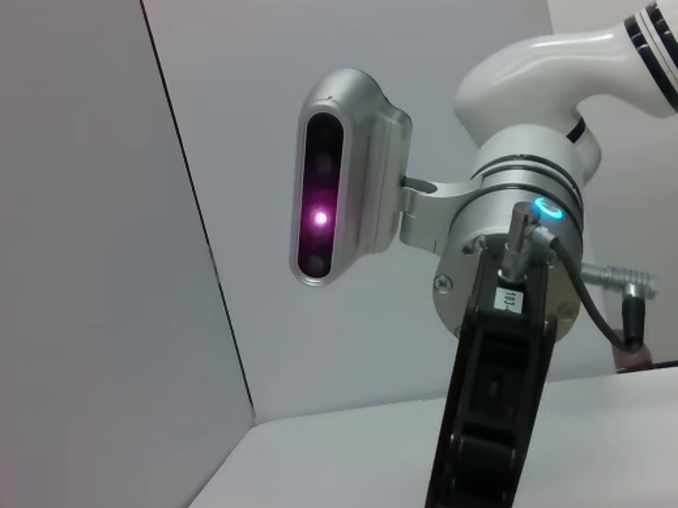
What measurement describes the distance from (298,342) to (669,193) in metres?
0.758

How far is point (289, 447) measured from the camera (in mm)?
824

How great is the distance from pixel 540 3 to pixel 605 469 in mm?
434

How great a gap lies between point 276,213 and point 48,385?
342mm

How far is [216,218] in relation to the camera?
2.947ft

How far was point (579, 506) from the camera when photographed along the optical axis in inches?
22.80

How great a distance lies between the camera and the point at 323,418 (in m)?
0.882

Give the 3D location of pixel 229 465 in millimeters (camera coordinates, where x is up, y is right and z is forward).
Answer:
(-219, -113, 816)

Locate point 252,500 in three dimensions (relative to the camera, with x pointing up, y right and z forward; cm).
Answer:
(-22.6, -7.9, 72.2)

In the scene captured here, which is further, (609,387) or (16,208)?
(609,387)

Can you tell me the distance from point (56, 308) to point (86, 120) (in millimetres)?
192

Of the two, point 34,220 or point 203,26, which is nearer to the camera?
point 34,220

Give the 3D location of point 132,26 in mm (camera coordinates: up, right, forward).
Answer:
(240, -218, 850)

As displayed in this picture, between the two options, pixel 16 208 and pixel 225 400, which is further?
pixel 225 400

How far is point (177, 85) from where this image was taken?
87.9 cm

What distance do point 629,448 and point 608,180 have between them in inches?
30.81

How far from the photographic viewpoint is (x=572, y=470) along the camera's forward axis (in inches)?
24.86

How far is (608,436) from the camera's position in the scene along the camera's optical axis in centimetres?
67.5

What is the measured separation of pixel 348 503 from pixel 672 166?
917 mm

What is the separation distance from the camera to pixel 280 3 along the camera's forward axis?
0.829 metres

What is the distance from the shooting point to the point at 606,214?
4.448 ft
